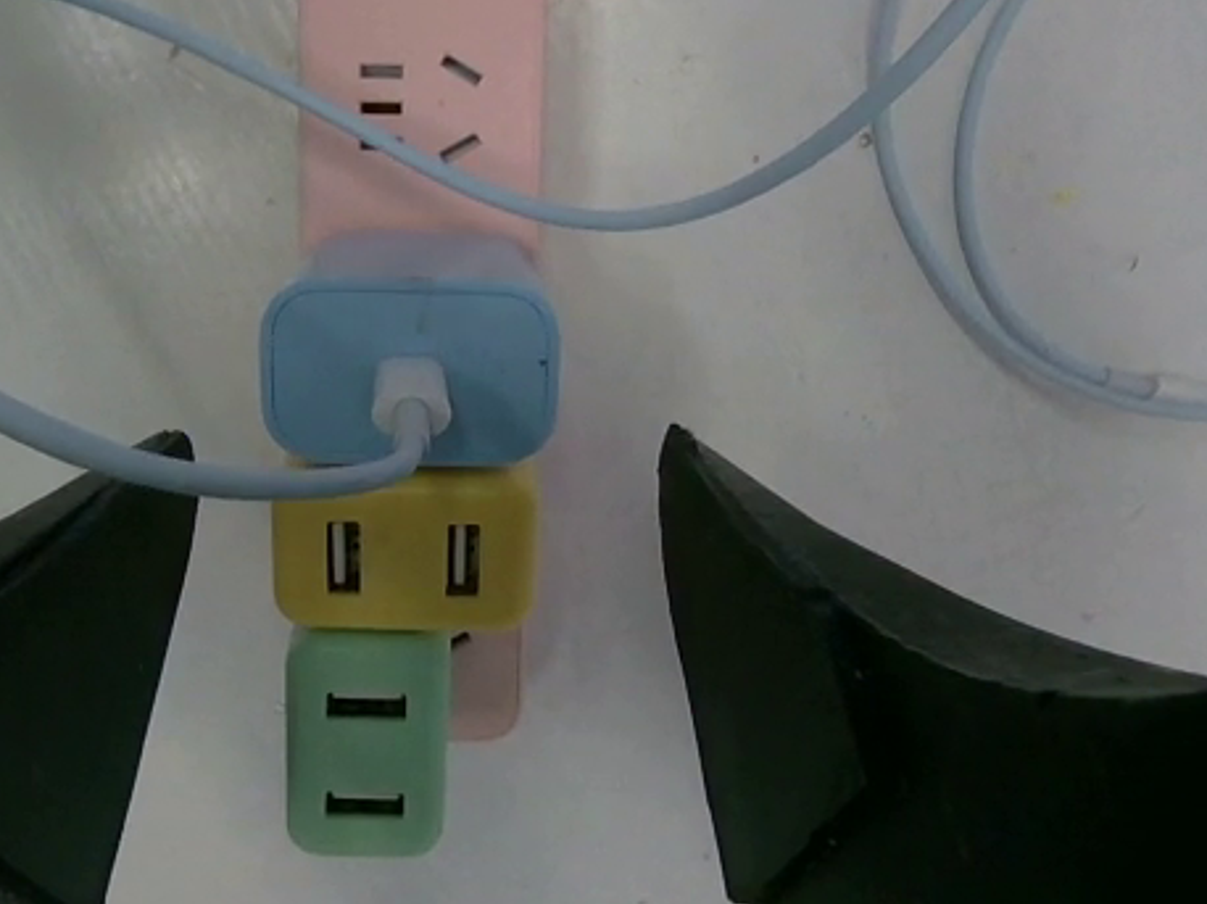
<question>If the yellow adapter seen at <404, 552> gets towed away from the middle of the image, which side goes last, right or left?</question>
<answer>right</answer>
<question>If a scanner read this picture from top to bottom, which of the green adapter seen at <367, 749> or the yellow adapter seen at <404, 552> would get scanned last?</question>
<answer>the green adapter</answer>
